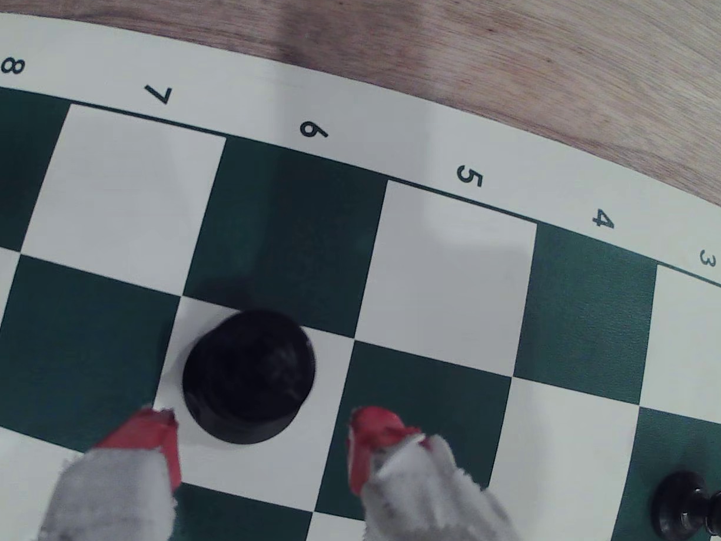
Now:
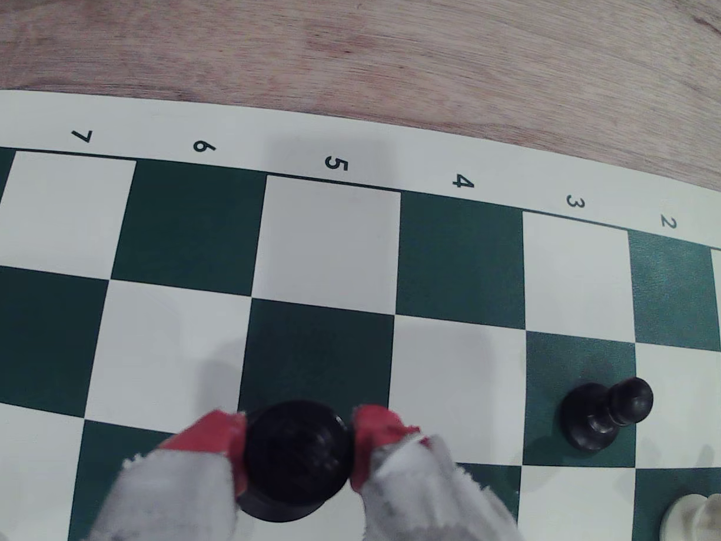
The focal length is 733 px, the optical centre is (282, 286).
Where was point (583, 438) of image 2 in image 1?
[668, 526]
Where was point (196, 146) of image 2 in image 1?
[304, 129]
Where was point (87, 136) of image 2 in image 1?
[165, 95]
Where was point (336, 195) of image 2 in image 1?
[465, 217]
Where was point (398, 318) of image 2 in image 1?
[514, 381]
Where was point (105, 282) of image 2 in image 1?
[175, 299]
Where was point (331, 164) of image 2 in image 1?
[463, 176]
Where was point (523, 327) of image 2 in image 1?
[637, 401]
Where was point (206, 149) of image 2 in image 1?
[315, 134]
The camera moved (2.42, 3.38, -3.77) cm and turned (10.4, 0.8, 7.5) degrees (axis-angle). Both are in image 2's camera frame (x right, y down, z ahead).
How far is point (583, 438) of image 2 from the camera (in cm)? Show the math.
Same point in image 1: (668, 526)
Lens distortion: too large to triangulate
Depth ~ 17.3 cm
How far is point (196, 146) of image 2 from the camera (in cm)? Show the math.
Same point in image 1: (304, 129)
Lens distortion: small
Corrected for the turn = (304, 129) rotated by (-10.4, -0.8, -7.5) degrees = (282, 263)
Disparity in y = 263 - 146 = 117 px
Pixels from centre = 263 - 286 = -23 px
Depth = (focal length * move down - pixels from centre * move ahead) / disparity = (733 * 3.38 - (-23) * (-3.77)) / 117 = (2477.54 - 86.71) / 117 = 2390.83 / 117 = 20.4 cm
